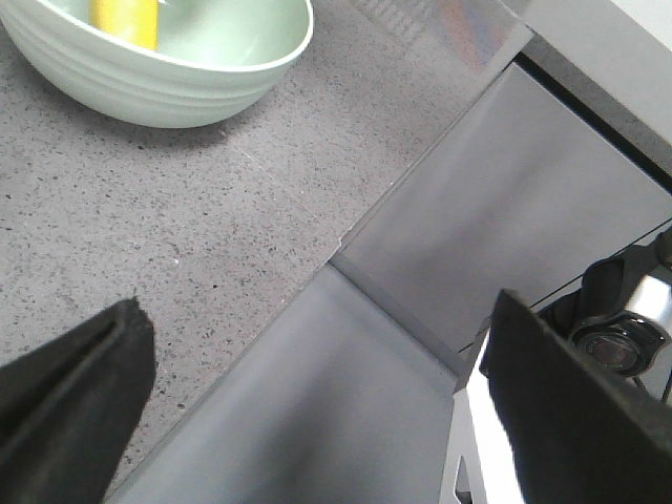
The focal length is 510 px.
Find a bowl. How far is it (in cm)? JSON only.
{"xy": [223, 53], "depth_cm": 39.1}
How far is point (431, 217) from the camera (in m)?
1.176
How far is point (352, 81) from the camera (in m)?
0.506
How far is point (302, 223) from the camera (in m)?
0.367
